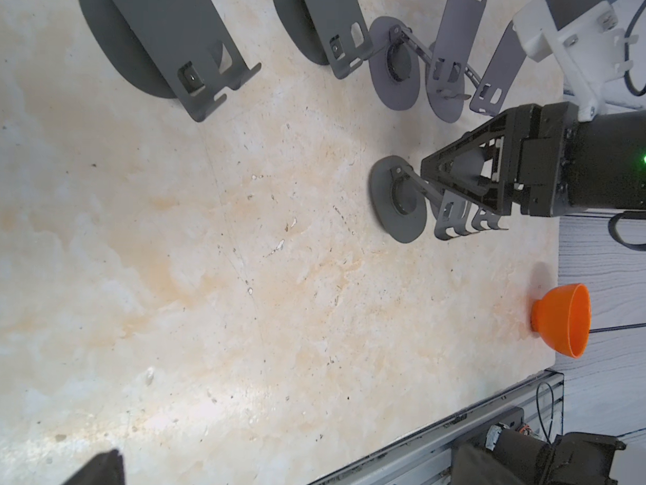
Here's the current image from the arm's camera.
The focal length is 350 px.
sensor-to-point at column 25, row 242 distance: 16.3 cm
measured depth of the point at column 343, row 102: 32.4 cm
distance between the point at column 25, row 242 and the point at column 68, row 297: 3.3 cm
